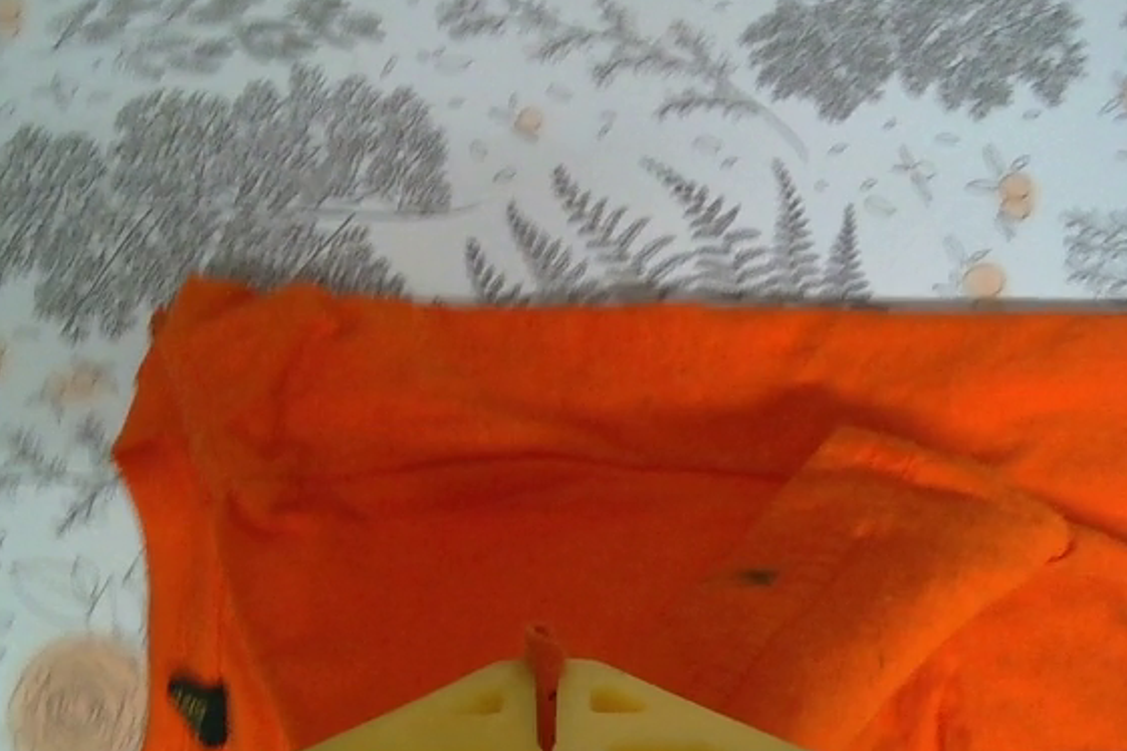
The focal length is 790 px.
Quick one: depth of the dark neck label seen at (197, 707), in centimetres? Depth: 20.8 cm.
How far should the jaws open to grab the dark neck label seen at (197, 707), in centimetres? It measures about 1.4 cm.
